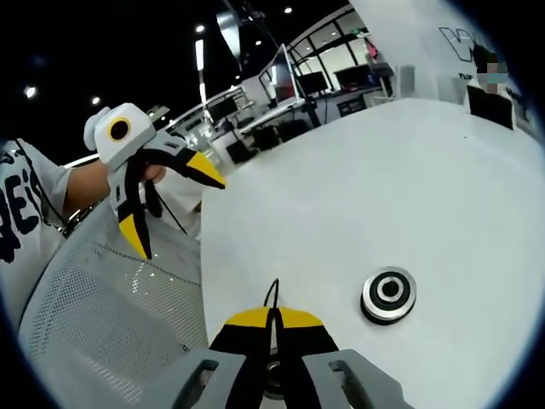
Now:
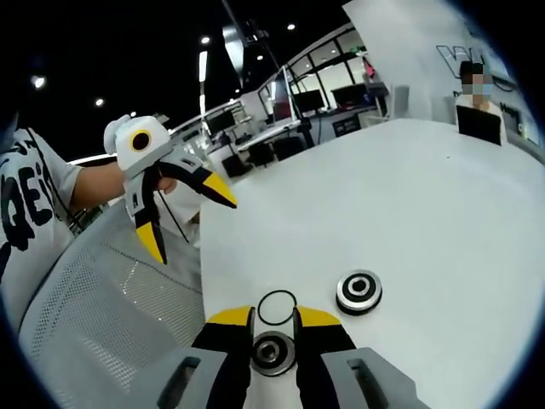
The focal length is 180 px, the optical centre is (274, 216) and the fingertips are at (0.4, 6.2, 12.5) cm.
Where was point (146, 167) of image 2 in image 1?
[129, 157]
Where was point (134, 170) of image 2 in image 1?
[117, 162]
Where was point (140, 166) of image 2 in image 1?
[123, 156]
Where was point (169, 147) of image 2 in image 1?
[151, 133]
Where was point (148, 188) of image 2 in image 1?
[133, 179]
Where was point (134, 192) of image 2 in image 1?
[118, 184]
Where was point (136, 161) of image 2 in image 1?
[117, 151]
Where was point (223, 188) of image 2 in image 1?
[210, 168]
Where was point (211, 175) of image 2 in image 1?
[195, 155]
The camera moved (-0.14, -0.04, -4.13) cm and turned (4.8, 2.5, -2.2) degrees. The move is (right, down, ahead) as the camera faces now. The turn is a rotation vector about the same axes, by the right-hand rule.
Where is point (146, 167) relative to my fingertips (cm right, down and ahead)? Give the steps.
In image 1: (129, 157)
Lens distortion: too large to triangulate
Depth by eye ≈ 18.8 cm
Right of the camera ≈ -16.9 cm
Down from the camera ≈ -6.5 cm
From the fingertips = (right, down, depth) − fingertips = (-16.9, -6.5, 18.8) − (0.4, 6.2, 12.5) = (-17.3, -12.7, 6.3) cm
Would closing now pinch that exact spot? no
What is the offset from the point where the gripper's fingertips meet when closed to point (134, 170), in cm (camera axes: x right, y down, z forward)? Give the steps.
In image 1: (117, 162)
Lens distortion: too large to triangulate
Depth by eye ≈ 17.5 cm
Right of the camera ≈ -18.0 cm
Down from the camera ≈ -5.9 cm
From the fingertips = (right, down, depth) − fingertips = (-18.0, -5.9, 17.5) − (0.4, 6.2, 12.5) = (-18.4, -12.1, 5.0) cm
Would closing now pinch that exact spot? no
